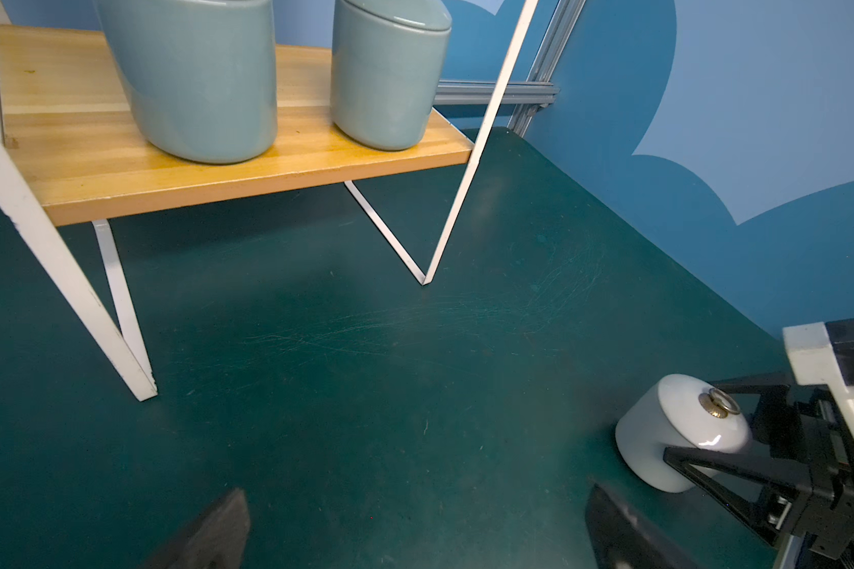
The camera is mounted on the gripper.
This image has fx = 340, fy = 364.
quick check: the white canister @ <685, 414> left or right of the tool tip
Right, no doubt.
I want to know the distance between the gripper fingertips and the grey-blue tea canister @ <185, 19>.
Around 19.3 centimeters to the grey-blue tea canister @ <185, 19>.
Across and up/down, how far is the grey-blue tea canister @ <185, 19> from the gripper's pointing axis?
To center the grey-blue tea canister @ <185, 19> on the tool axis, the gripper moves 9.6 centimeters to the left and 12.1 centimeters up.
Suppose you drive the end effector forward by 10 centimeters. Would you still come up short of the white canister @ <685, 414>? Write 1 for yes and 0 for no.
1
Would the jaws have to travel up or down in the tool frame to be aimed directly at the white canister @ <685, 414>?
In the gripper's own frame, the vertical direction toward the white canister @ <685, 414> is down.
